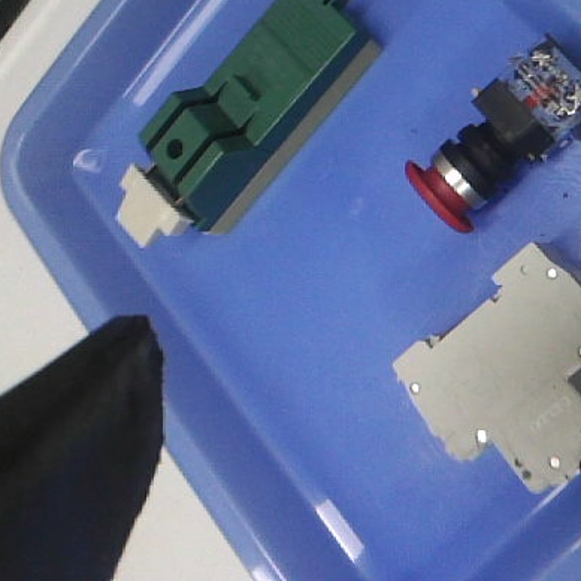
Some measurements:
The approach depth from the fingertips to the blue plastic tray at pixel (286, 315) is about 8 inches.
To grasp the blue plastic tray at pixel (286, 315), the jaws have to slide left.
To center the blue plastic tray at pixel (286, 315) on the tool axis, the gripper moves 1 inch left and 4 inches down.
